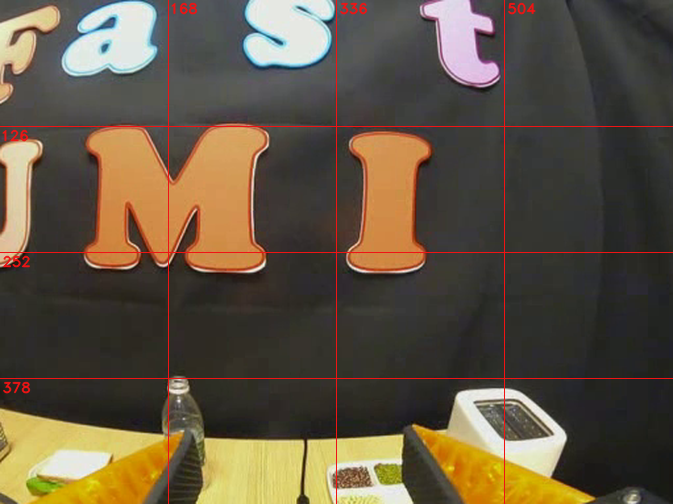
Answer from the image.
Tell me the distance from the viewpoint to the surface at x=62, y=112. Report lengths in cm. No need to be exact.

About 70 centimetres.

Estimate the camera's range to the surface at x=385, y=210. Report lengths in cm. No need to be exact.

About 82 centimetres.

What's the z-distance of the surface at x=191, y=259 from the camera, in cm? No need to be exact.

About 76 centimetres.

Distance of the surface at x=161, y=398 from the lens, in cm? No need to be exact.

About 75 centimetres.

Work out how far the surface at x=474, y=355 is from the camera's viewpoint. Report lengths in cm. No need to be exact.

About 86 centimetres.

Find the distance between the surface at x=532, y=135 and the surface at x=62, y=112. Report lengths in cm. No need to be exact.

About 105 centimetres.

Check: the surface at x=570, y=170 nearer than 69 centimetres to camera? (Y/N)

N.

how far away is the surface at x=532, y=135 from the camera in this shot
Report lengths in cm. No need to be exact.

About 88 centimetres.

